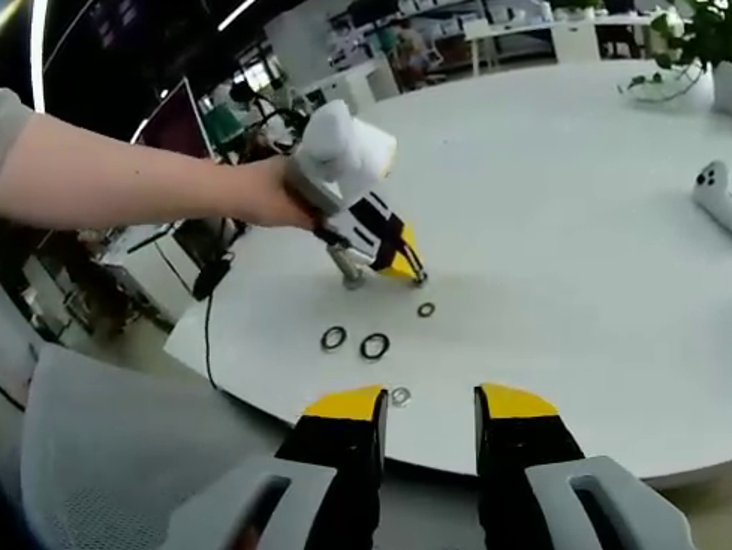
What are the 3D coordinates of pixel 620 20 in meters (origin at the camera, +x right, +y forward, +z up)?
(2.165, 1.393, 2.263)

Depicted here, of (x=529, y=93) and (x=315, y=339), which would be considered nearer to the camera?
(x=315, y=339)

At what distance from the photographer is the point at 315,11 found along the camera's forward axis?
3.890 meters

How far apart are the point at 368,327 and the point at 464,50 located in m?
5.151

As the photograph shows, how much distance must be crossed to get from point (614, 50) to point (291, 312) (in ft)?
13.838

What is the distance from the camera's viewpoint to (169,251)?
6.022 ft

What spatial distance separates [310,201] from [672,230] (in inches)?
15.48

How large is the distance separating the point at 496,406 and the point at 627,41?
424.8 centimetres

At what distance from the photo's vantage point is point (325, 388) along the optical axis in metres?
0.327

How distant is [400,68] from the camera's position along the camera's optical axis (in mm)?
3584

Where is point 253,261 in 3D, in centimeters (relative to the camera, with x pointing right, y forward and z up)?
(-23.2, 62.3, 2.4)

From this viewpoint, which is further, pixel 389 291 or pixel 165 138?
pixel 165 138

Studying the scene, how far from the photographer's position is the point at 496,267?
33.2 centimetres

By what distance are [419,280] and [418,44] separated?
15.047 feet

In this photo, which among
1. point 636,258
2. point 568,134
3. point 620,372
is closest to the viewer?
point 620,372

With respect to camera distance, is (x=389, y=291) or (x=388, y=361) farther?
(x=389, y=291)

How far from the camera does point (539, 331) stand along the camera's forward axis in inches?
10.07

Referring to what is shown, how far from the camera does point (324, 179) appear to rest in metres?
0.233

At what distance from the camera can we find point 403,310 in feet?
1.165

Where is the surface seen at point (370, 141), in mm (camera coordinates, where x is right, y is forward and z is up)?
(1, 226, 101)

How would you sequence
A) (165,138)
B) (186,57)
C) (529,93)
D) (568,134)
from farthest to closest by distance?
(186,57) > (165,138) > (529,93) > (568,134)

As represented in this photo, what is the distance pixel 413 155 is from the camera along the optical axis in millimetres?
641

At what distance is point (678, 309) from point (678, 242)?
95 millimetres
